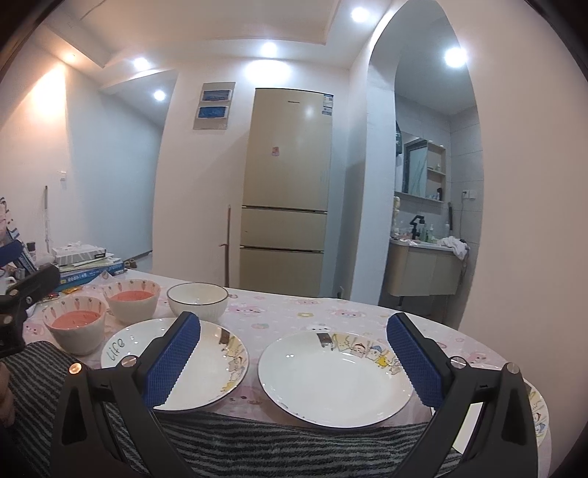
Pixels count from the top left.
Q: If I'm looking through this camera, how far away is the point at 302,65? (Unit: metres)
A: about 1.627 metres
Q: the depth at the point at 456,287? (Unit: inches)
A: about 64.2 inches
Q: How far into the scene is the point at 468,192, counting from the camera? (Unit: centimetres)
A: about 166.0 centimetres
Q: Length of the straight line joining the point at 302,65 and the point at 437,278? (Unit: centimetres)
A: about 226.9 centimetres
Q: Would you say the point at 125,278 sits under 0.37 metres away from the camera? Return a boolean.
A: false
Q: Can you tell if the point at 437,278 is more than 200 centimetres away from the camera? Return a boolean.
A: false
